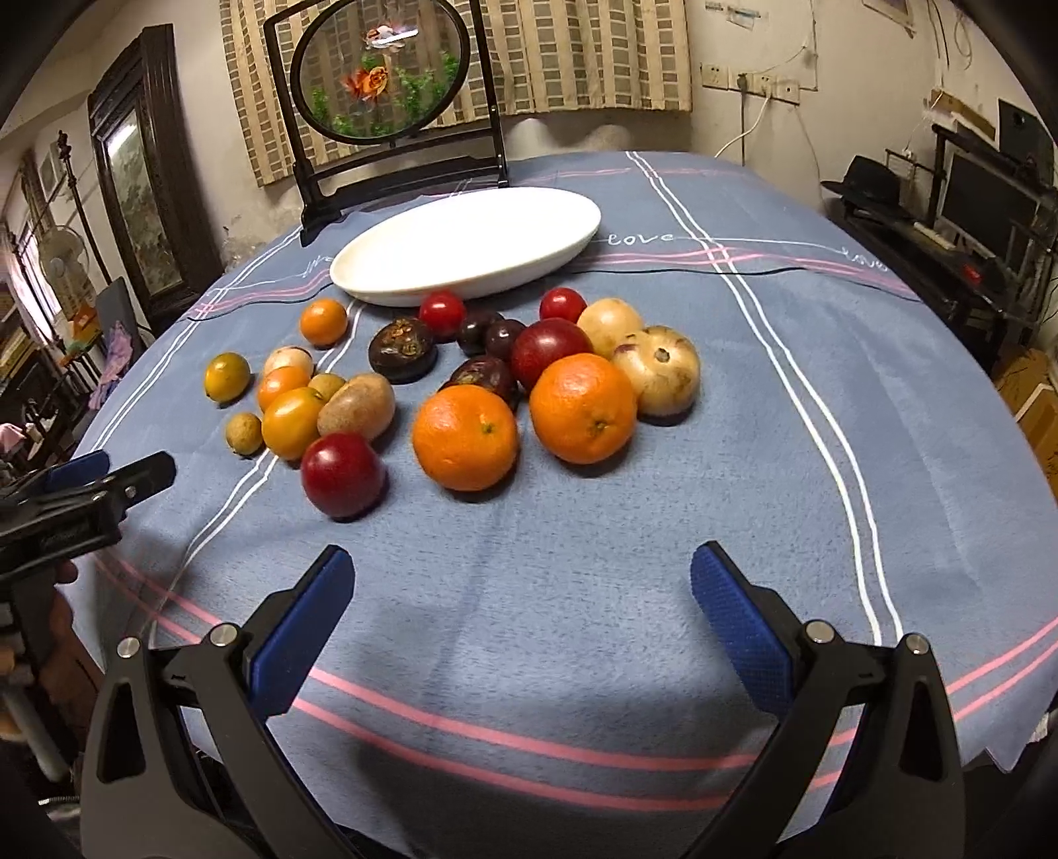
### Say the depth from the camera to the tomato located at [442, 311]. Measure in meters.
0.252

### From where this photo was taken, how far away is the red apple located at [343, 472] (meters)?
0.158

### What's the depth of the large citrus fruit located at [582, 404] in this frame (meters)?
0.154

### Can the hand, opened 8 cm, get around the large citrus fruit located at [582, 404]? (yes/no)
yes

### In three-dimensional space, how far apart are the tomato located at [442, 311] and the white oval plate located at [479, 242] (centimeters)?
16.3

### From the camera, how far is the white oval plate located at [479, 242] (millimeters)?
372

